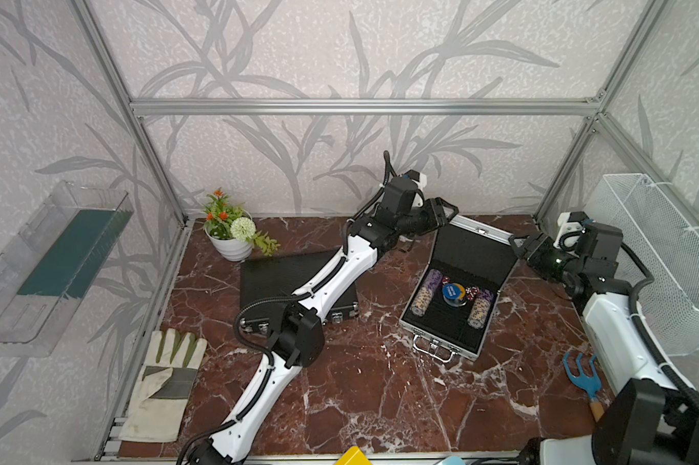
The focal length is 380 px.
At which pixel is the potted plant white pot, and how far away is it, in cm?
(231, 229), 99.5 cm
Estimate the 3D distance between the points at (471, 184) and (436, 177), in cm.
11.8
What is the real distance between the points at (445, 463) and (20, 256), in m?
0.893
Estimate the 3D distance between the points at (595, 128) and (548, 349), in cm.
58.1
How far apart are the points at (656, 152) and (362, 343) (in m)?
0.788
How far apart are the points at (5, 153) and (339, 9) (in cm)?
68.5
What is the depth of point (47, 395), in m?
0.730
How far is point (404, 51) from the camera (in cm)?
87.9
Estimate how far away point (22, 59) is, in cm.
66.7
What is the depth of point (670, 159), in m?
0.788
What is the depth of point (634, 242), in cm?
71.3
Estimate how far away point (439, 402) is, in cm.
85.8
